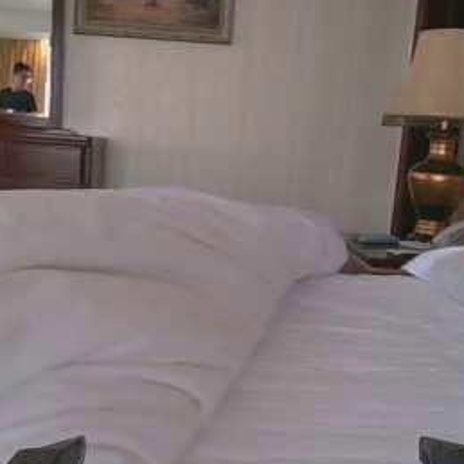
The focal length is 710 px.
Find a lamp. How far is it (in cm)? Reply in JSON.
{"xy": [450, 87], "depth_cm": 232.6}
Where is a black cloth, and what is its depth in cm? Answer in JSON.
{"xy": [9, 99], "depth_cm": 358.5}
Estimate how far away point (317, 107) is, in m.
3.68
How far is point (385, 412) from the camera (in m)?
0.92
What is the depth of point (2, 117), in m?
3.58
